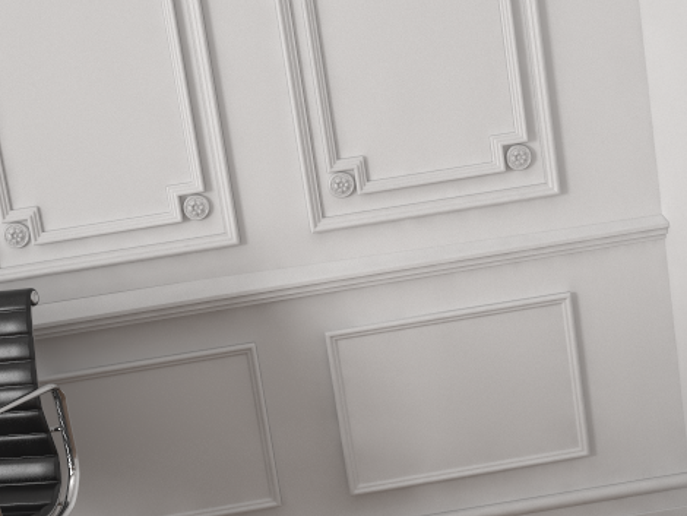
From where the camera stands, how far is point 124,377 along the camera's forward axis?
304cm

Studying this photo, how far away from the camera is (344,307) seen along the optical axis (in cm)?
305

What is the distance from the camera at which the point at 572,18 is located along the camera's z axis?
9.71 ft

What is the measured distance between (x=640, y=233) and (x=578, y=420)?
478mm

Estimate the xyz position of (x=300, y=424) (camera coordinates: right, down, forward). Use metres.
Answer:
(-0.10, 0.40, 3.10)

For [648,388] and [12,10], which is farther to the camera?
[648,388]

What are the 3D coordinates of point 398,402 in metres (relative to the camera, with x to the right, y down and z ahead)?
(0.13, 0.34, 3.09)

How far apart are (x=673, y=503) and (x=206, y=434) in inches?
45.2

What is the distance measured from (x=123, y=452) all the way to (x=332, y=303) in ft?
2.00

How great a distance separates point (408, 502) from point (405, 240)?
0.64 meters

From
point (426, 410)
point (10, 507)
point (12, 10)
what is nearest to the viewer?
point (10, 507)

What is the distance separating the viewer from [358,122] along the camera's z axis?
2973 millimetres

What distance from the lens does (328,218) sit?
9.86 ft

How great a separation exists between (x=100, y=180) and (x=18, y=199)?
0.63ft

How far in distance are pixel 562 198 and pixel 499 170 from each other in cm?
17

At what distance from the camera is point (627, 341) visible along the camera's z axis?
311 cm

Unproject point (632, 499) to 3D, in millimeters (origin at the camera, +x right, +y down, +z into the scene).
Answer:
(704, 588, 3165)

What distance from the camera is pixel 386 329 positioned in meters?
3.05

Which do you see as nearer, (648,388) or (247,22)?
(247,22)

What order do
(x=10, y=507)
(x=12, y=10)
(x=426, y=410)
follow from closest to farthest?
1. (x=10, y=507)
2. (x=12, y=10)
3. (x=426, y=410)

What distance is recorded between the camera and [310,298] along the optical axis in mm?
3045

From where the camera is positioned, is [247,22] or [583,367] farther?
[583,367]

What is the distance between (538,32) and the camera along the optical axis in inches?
116
